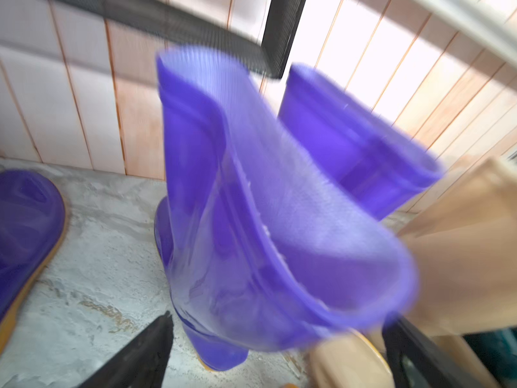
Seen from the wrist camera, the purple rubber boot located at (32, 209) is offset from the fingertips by 28.0 cm left.
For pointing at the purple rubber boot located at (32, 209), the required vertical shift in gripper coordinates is down.
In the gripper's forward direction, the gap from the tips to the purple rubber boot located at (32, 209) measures 15.4 cm.
